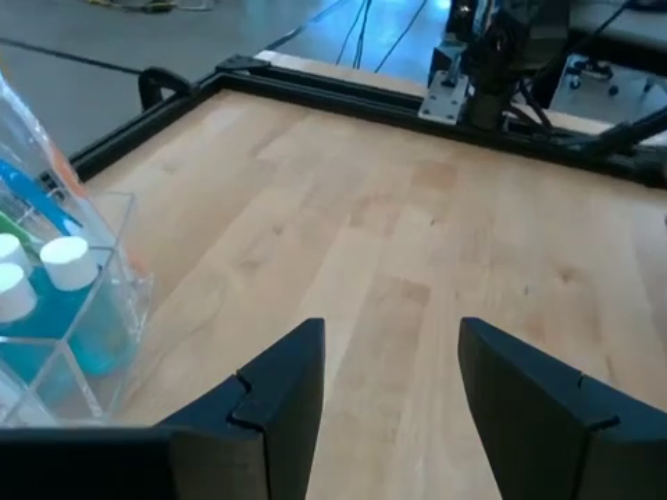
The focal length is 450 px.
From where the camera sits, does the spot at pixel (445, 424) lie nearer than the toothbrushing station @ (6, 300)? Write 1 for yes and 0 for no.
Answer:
0
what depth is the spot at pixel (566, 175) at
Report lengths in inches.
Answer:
20.9
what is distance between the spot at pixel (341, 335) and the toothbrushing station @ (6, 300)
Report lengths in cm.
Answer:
19.8
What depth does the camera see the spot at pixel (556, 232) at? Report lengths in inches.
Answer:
17.3
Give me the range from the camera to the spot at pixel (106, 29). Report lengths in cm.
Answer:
323.2
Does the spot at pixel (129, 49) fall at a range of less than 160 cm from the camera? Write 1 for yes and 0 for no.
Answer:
0
